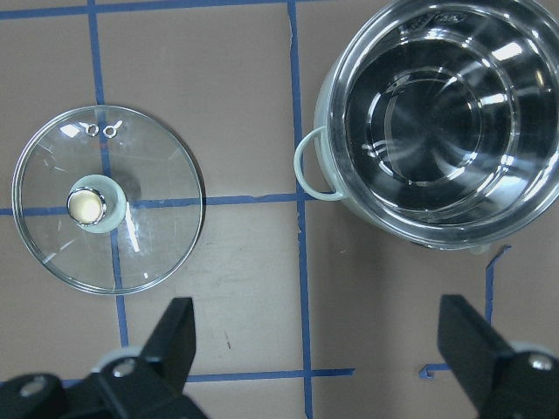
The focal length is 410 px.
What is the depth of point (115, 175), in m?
0.507
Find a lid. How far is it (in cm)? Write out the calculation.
Location: (107, 188)
Edge pixels: (12, 199), (202, 199)
Apparent size = 202 - 12 = 190 px
Real size ≈ 23.5 cm
Depth = focal length * real size / apparent size = 410 * 23.5 / 190 = 50.7 cm
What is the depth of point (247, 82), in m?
0.494
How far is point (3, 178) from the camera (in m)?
0.509
